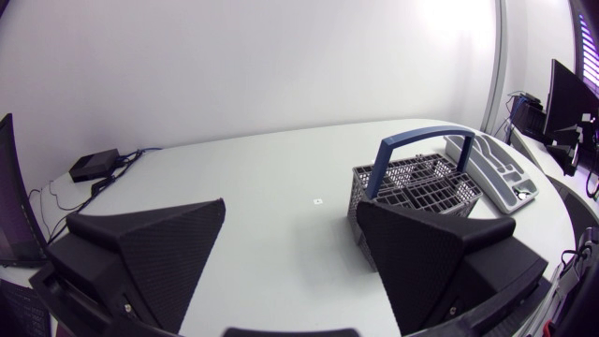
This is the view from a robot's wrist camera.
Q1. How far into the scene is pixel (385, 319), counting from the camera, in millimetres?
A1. 216

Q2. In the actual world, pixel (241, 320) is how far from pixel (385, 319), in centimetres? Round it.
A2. 21

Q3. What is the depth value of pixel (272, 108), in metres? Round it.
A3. 0.73

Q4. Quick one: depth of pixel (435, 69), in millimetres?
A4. 775

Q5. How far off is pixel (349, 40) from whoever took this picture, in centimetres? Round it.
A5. 66

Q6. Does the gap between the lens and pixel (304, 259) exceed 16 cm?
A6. Yes

